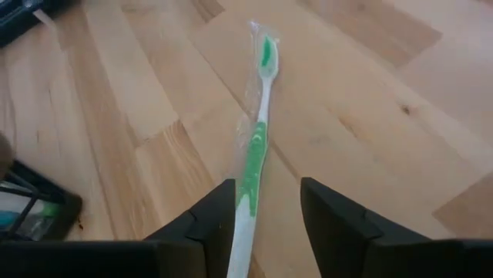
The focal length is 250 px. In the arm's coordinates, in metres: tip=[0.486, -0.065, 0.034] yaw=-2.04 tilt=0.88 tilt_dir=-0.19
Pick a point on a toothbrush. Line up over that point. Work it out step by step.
Toothbrush: pixel (247, 191)
Where the gripper would land: (288, 205)
Offset right in the image ≈ -0.023 m
Offset up in the image ≈ 0.010 m
Image right, in the arm's axes = (cos(yaw), sin(yaw)) = (cos(-2.04), sin(-2.04)) = (-0.452, -0.892)
Image up, in the arm's axes = (-sin(yaw), cos(yaw)) = (0.892, -0.452)
Move = offset right × image right + offset up × image up = -0.023 × (-0.452, -0.892) + 0.010 × (0.892, -0.452) = (0.019, 0.016) m
Target = tip + move = (0.486, -0.065) + (0.019, 0.016) = (0.505, -0.049) m
Length of the move = √(0.019² + 0.016²) = 0.025 m
Lined up before moving (within 0.02 m)? 0.025 ≥ 0.02, so no
